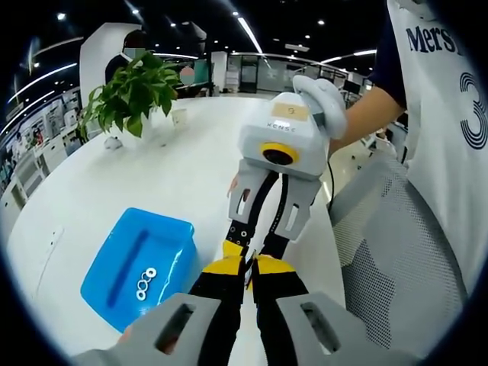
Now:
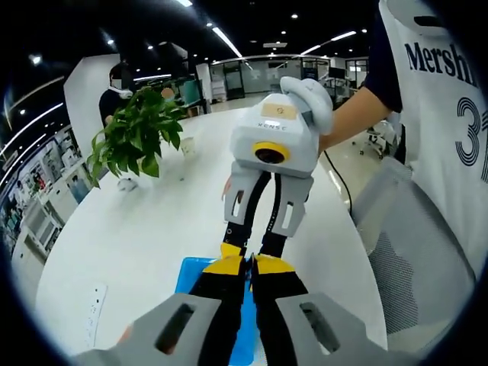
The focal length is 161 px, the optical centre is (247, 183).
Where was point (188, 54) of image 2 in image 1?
[207, 37]
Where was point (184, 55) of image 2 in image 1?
[202, 36]
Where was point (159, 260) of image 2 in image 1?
[114, 213]
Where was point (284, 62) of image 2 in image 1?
[302, 66]
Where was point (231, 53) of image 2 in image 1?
[252, 47]
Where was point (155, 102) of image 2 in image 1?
[155, 66]
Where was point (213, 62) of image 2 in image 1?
[233, 52]
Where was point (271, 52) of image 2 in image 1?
[292, 54]
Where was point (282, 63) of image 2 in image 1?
[300, 68]
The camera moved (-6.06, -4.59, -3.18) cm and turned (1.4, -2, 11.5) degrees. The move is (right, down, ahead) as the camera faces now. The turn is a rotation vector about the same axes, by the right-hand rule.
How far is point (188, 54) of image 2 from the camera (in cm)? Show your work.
Same point in image 1: (207, 37)
Lens distortion: too large to triangulate
Estimated depth ≈ 132.0 cm
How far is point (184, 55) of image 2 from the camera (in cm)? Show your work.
Same point in image 1: (202, 36)
Lens distortion: too large to triangulate
Estimated depth ≈ 124.0 cm
